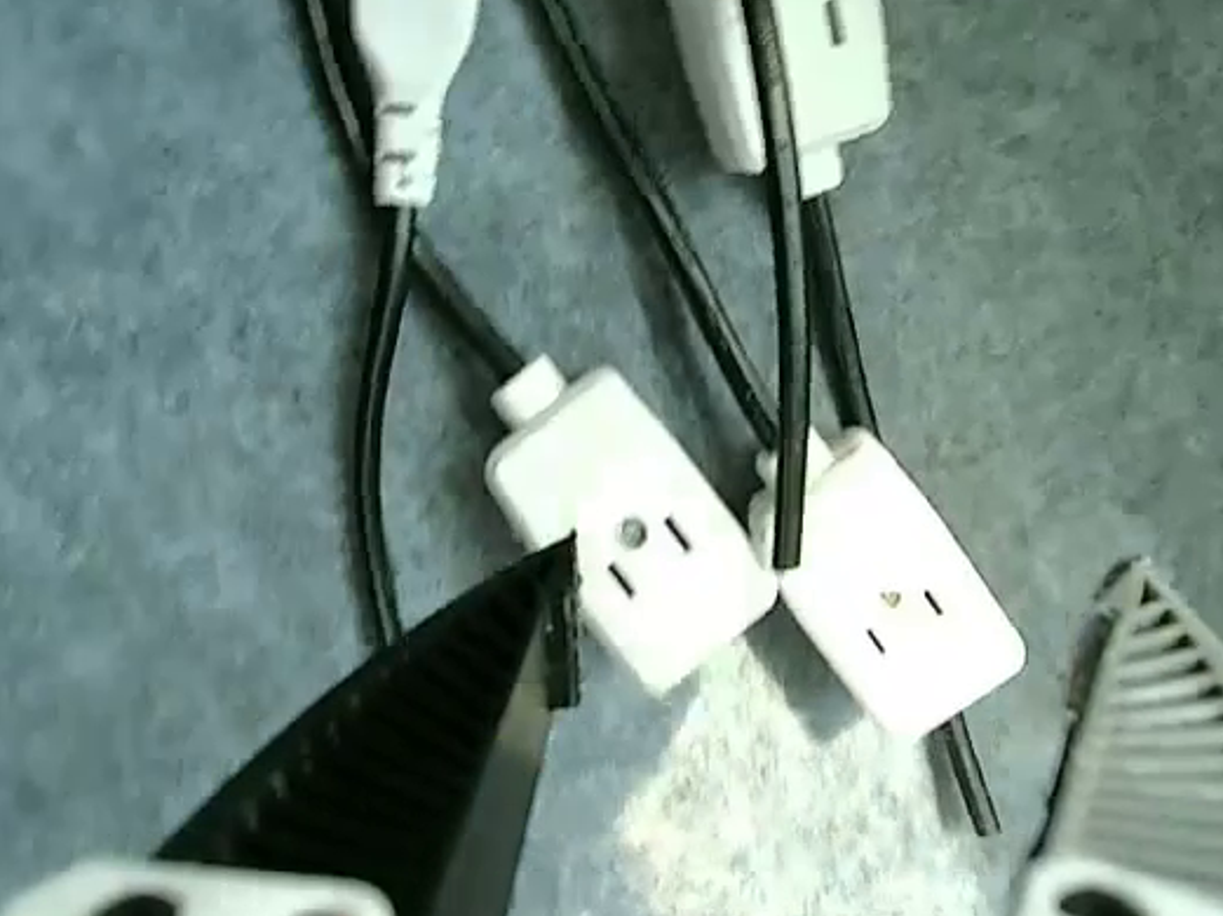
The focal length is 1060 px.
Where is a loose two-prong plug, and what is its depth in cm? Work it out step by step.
Location: (411, 34)
Endpoints: (352, 17), (468, 48)
Span in pixels = sqrt((468 - 352)^2 + (48 - 17)^2) = 120 px
Actual span ≈ 1.8 cm
Depth = focal length * actual span / span in pixels = 1060 * 1.8 / 120 = 15.9 cm
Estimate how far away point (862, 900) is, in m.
0.23
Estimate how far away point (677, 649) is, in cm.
18.5
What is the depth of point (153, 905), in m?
0.07
